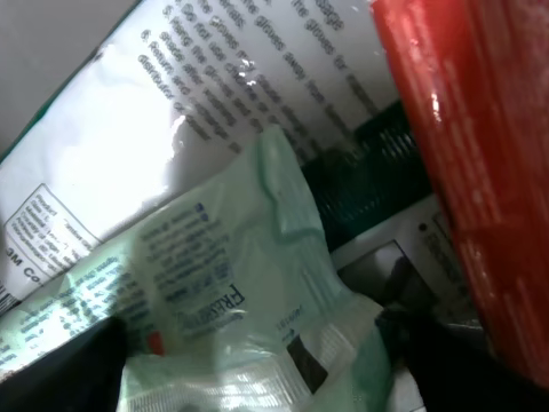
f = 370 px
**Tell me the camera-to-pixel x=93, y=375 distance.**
7.8 centimetres

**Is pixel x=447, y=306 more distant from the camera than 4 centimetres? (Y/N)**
Y

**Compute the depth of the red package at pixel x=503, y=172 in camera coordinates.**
6.4 centimetres

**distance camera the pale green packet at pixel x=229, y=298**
7.7 centimetres

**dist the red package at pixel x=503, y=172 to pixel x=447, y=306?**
3.4 centimetres

